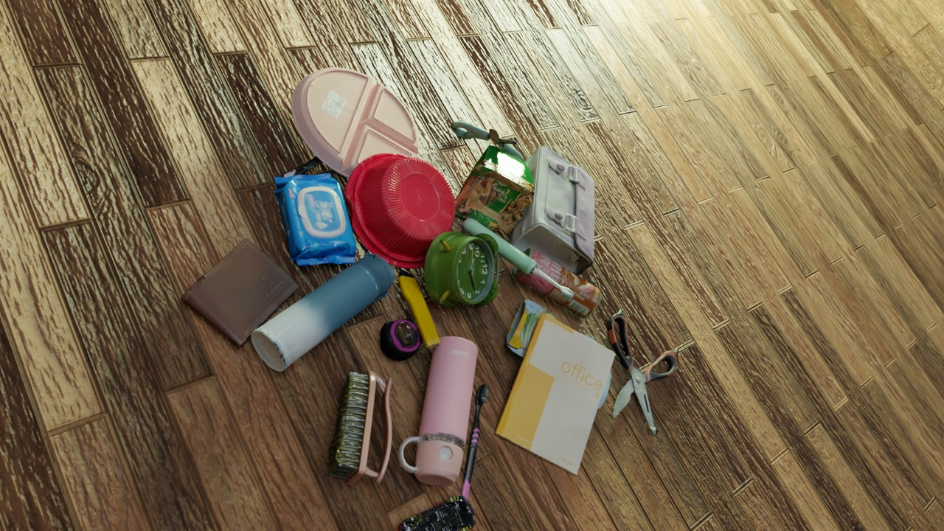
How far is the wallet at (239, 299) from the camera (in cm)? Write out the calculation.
Edges: (271, 257), (207, 322)
Real size parallel to the image plane ~ 12.0 cm
Size in pixels = sqrt((271 - 207)**2 + (322 - 257)**2) = 91 px
Focal length ~ 680 px
Distance from the camera = focal length * real size / size in pixels = 680 * 12.0 / 91 = 89.7 cm
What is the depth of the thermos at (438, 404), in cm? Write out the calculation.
Edges: (469, 340), (422, 482)
Real size parallel to the image plane ~ 20.7 cm
Size in pixels = sqrt((469 - 422)**2 + (482 - 340)**2) = 150 px
Distance from the camera = focal length * real size / size in pixels = 680 * 20.7 / 150 = 93.8 cm
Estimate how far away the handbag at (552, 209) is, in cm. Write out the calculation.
Edges: (554, 151), (554, 261)
Real size parallel to the image plane ~ 19.4 cm
Size in pixels = 261 - 151 = 110 px
Distance from the camera = focal length * real size / size in pixels = 680 * 19.4 / 110 = 119.9 cm
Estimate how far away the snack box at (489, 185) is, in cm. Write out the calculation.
Edges: (517, 157), (481, 224)
Real size parallel to the image plane ~ 12.9 cm
Size in pixels = sqrt((517 - 481)**2 + (224 - 157)**2) = 76 px
Distance from the camera = focal length * real size / size in pixels = 680 * 12.9 / 76 = 115.4 cm
